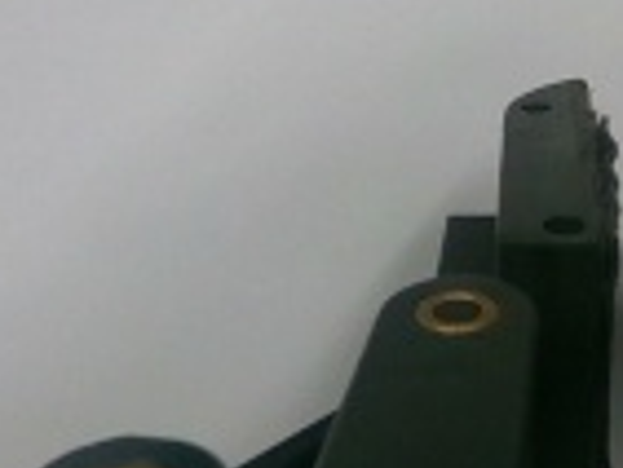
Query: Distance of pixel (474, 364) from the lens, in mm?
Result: 68
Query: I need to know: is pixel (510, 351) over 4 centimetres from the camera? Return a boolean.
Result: true
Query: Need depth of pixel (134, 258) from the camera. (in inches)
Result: 5.1
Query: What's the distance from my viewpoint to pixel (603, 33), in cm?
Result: 12.8
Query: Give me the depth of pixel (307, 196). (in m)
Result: 0.127
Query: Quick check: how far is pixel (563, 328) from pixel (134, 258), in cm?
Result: 6.5
